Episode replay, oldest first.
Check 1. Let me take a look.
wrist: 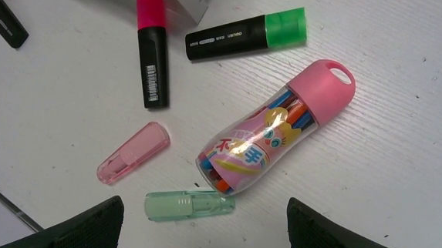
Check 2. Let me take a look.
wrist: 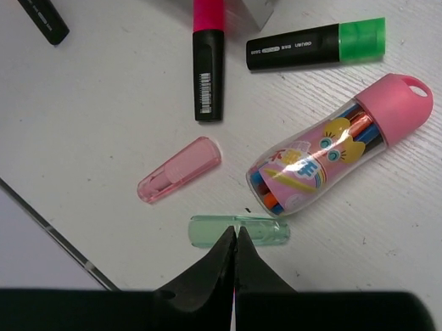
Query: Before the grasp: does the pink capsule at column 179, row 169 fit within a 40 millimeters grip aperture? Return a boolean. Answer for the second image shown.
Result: True
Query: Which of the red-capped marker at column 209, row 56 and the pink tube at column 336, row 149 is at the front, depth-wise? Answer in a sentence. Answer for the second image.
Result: Comparing the red-capped marker at column 209, row 56 with the pink tube at column 336, row 149, the nearer to the camera is the pink tube.
